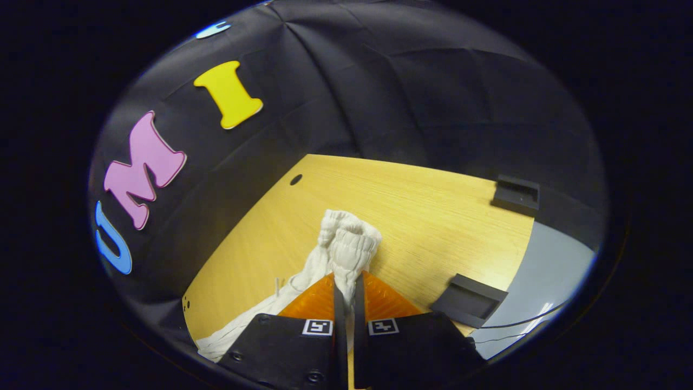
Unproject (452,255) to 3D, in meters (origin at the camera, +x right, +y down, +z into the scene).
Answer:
(0.138, 0.083, 0.185)

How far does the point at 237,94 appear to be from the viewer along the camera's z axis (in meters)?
0.381

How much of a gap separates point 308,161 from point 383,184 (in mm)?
400

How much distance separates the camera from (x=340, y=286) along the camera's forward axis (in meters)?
0.116

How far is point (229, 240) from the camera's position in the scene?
0.525m

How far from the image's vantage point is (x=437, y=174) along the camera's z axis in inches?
11.68

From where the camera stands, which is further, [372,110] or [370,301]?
[372,110]

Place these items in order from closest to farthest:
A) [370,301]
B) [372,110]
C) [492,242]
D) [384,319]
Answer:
[384,319] → [370,301] → [492,242] → [372,110]

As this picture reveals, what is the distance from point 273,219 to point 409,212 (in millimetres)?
379

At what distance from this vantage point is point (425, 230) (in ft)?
0.766

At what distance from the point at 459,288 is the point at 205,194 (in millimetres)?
707

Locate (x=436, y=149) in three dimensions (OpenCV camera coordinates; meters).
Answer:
(0.328, -0.206, 0.552)

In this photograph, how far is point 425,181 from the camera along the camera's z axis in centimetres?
30.1

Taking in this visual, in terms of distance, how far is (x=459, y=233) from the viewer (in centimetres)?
20.1

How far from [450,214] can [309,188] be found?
0.386 m

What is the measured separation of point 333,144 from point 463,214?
2.129 feet

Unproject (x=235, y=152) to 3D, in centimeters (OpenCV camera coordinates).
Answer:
(-38.3, -18.3, 48.7)

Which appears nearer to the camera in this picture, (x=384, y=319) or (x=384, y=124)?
(x=384, y=319)

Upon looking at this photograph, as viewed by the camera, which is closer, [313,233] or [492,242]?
[492,242]

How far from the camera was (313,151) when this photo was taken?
75.0 cm

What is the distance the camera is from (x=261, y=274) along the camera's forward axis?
12.85 inches

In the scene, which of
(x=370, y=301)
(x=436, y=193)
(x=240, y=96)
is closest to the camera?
(x=370, y=301)

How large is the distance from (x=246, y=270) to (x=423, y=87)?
788mm
